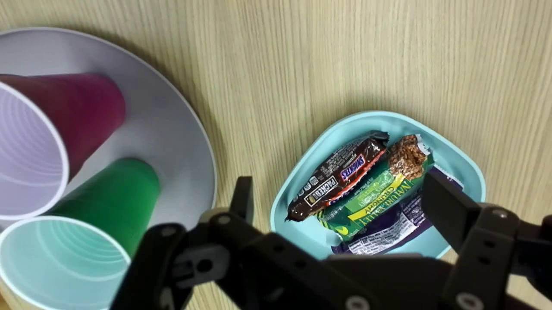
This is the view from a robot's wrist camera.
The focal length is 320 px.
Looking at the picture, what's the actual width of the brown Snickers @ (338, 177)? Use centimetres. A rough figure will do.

I'd put it at 4 cm.

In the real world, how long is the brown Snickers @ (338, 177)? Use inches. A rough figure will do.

Estimated 5 in.

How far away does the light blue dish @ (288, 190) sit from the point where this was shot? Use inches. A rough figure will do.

Somewhere near 13 in.

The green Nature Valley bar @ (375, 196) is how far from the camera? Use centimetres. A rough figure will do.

It's 30 cm away.

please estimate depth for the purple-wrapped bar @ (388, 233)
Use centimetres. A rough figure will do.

32 cm, roughly.

